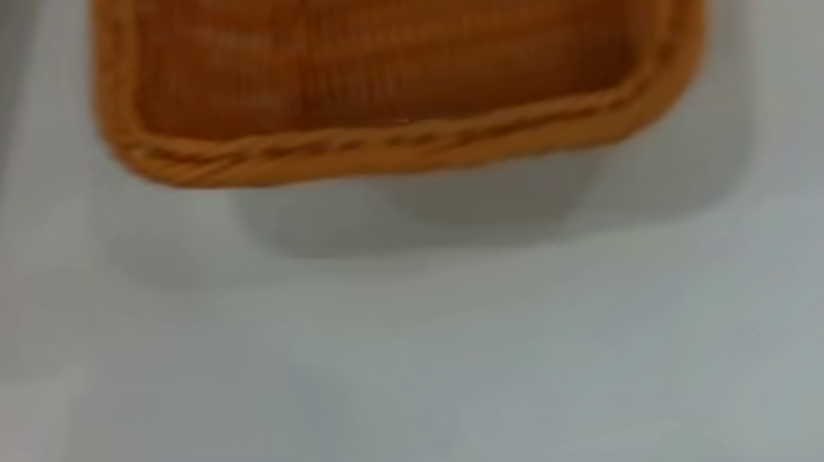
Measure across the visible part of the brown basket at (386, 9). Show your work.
Actual span ≈ 20.9 cm
Edges: (93, 18), (703, 18)
Span in pixels = 703 - 93 = 610 px
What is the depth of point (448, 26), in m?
0.495
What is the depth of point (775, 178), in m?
0.454
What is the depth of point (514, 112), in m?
0.399
